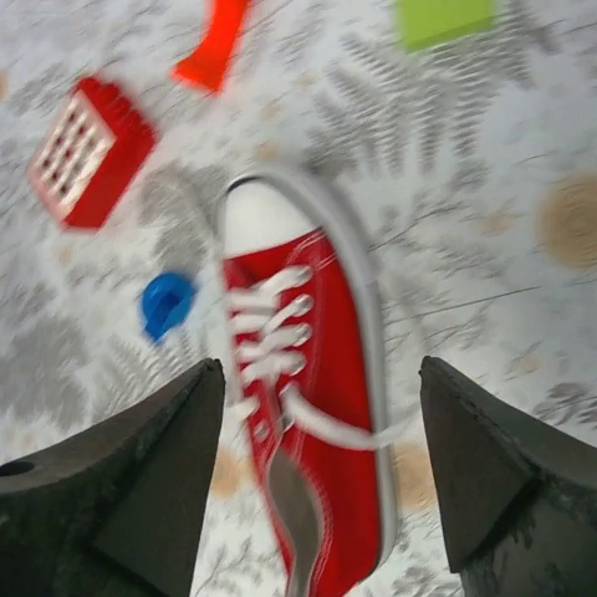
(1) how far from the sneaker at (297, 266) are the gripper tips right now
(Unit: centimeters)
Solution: 15.2 cm
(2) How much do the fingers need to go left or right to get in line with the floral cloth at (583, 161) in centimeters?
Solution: 12.8 cm right
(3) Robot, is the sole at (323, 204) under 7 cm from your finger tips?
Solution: no
